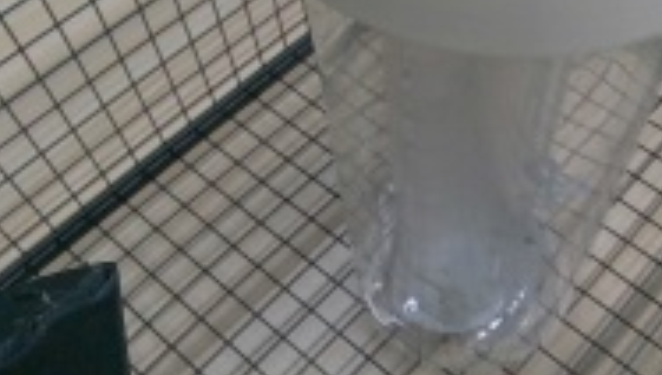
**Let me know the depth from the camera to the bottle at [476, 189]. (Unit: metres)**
0.148 m

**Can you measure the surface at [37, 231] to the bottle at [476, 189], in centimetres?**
20.8 cm

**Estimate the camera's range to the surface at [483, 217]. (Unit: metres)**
0.156 m

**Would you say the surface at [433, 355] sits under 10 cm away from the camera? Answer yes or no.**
no

